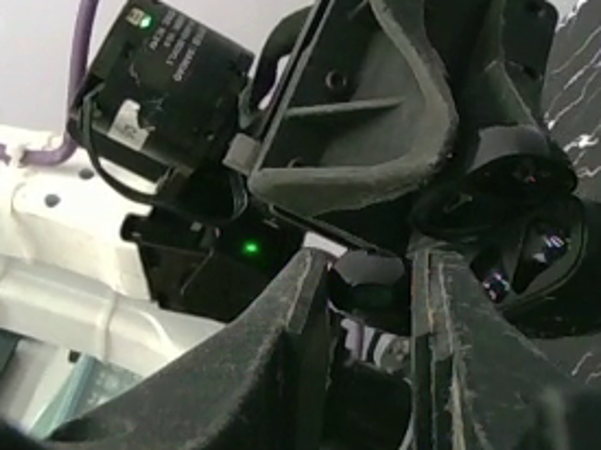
In this picture, how far from the camera is the spot at column 407, row 184? Give it in inches.
7.6 inches
Which sits in front relative to the camera, the spot at column 77, row 320 or the spot at column 466, row 27?
the spot at column 466, row 27
How distant is the spot at column 145, row 239 from the spot at column 466, row 27? Give it in inches.
7.3 inches
33 inches: is the spot at column 197, row 204 farther than that from the camera?
no
